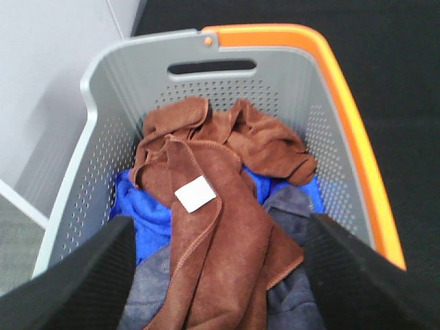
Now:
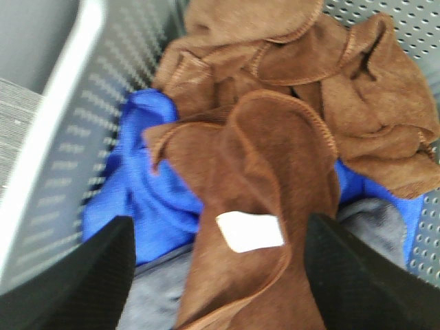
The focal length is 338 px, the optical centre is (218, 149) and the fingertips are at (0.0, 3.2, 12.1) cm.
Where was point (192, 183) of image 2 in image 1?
[162, 199]
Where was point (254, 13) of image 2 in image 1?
[175, 114]
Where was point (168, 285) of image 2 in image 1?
[161, 260]
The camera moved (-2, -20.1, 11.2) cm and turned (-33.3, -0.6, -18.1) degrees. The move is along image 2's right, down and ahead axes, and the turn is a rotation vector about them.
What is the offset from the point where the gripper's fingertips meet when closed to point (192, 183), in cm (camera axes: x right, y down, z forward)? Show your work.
In image 1: (162, 199)
Lens distortion: small
Without the rotation = (162, 199) rotated by (33.3, 0.6, 18.1) degrees = (180, -27)
Shift in y = -27 - 183 = -210 px
Pixels from centre = -27 - 149 = -176 px
Depth = (focal length × move down - pixels from centre × move ahead) / shift = (338 × (-20.1) - (-176) × 11.2) / (-210) = (-6793.8 - (-1971.2)) / (-210) = -4822.6 / (-210) = 23.0 cm
Right of the camera = (x - centre x) × depth / focal length = (192 - 218) × 23.0 / 338 = -1.8 cm
Down from the camera = (y - centre y) × depth / focal length = (183 - 149) × 23.0 / 338 = 2.3 cm
Offset = (right, down, depth) - fingertips = (-1.8, 2.3, 23.0) - (0.0, 3.2, 12.1) = (-1.8, -0.9, 10.9) cm
Between the fingers? no
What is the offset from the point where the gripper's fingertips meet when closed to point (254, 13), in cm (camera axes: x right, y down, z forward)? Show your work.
In image 1: (175, 114)
Lens distortion: small
Without the rotation = (175, 114) rotated by (33.3, 0.6, 18.1) degrees = (221, -139)
Shift in y = -139 - 13 = -152 px
Pixels from centre = -139 - 149 = -288 px
Depth = (focal length × move down - pixels from centre × move ahead) / shift = (338 × (-20.1) - (-288) × 11.2) / (-152) = (-6793.8 - (-3225.6)) / (-152) = -3568.2 / (-152) = 23.5 cm
Right of the camera = (x - centre x) × depth / focal length = (254 - 218) × 23.5 / 338 = 2.5 cm
Down from the camera = (y - centre y) × depth / focal length = (13 - 149) × 23.5 / 338 = -9.5 cm
Offset = (right, down, depth) - fingertips = (2.5, -9.5, 23.5) - (0.0, 3.2, 12.1) = (2.5, -12.7, 11.4) cm
Between the fingers? no
